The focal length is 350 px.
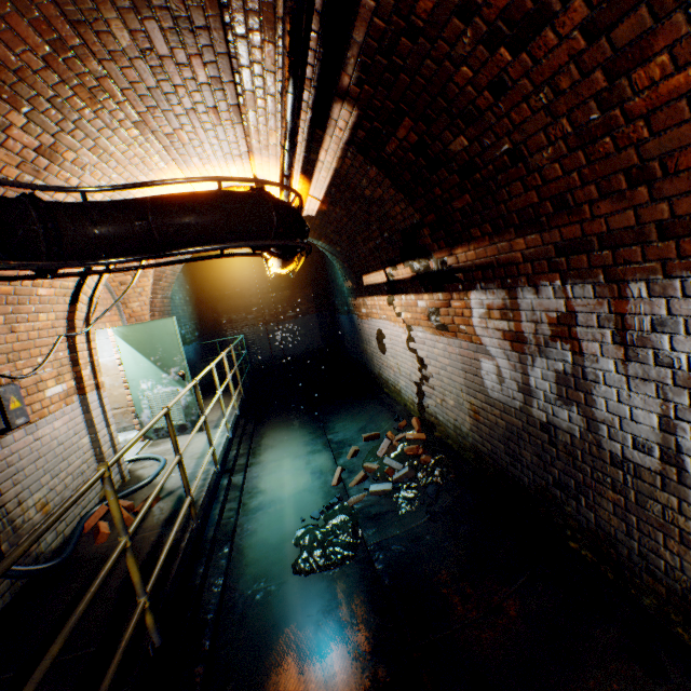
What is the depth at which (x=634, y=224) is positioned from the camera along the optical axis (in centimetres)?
173

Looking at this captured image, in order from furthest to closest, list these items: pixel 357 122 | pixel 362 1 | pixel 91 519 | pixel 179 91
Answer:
pixel 91 519 → pixel 357 122 → pixel 179 91 → pixel 362 1

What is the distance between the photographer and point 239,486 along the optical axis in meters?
5.86

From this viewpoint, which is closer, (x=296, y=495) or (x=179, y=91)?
(x=179, y=91)

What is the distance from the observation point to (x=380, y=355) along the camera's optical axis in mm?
7418

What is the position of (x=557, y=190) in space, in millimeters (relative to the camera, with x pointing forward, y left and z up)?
(2033, -1249, 912)

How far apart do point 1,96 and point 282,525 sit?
5052 millimetres

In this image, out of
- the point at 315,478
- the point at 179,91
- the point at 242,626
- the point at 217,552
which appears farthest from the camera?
the point at 315,478

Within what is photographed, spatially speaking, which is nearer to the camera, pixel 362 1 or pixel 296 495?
pixel 362 1

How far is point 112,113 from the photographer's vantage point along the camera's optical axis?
2.87 metres

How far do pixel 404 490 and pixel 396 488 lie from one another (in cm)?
10

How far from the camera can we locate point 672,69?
1.31 m

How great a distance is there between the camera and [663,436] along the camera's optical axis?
1.89m

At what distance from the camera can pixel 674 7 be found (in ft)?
3.92

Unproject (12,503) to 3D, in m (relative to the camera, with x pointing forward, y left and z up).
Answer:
(3.12, 3.01, -1.43)

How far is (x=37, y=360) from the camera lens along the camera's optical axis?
3.70 meters

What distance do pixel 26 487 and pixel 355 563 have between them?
3424mm

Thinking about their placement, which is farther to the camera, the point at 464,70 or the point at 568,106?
the point at 464,70

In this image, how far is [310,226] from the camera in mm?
7105

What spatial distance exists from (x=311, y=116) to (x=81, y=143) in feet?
6.56

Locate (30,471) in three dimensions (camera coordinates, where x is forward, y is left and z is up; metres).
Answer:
(3.39, 3.09, -1.23)

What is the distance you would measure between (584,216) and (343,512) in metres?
4.35

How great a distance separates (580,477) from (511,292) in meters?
1.49
